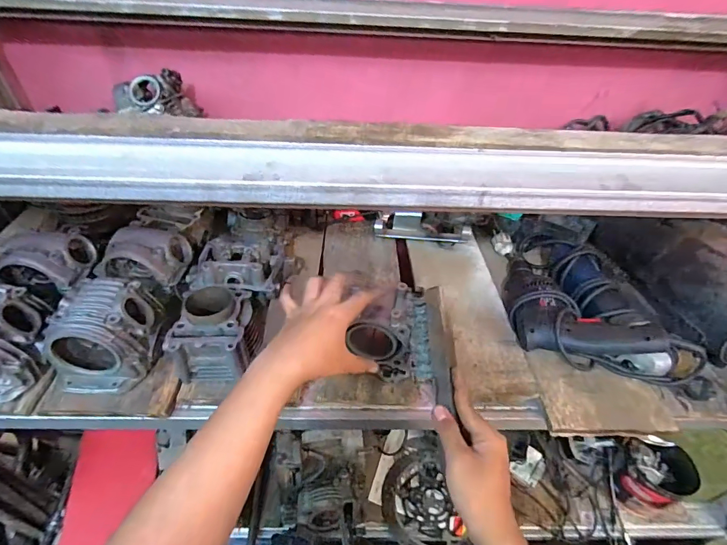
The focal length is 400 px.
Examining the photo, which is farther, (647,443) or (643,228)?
(647,443)

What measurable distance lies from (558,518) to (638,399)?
1.869ft

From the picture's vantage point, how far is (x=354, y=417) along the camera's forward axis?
0.563 m

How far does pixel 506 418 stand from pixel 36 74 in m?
1.062

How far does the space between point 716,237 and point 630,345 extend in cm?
29.6

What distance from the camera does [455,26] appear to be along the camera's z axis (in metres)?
0.663

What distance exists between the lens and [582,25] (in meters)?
0.672

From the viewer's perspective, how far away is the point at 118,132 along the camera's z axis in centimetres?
27.6

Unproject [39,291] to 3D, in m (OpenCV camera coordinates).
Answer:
(-0.520, 0.031, 0.638)

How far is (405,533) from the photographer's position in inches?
36.31

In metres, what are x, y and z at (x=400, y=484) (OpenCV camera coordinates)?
(0.093, 0.534, 1.002)

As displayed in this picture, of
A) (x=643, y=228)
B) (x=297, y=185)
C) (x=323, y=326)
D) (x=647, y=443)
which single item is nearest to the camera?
(x=297, y=185)

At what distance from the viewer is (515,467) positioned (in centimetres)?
98.8

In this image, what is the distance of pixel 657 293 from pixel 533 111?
1.537 ft

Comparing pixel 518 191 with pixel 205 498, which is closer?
pixel 518 191

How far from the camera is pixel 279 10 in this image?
635 millimetres

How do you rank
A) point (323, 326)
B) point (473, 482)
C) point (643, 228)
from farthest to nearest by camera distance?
point (643, 228) → point (323, 326) → point (473, 482)

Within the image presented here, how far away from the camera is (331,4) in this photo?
24.95 inches

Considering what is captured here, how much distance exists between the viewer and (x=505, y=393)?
0.565 meters

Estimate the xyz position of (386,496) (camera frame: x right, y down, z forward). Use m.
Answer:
(0.058, 0.555, 0.984)

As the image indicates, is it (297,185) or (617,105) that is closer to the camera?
(297,185)

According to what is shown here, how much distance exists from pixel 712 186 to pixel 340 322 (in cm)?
34.9

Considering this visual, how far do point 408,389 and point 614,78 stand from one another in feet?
2.498
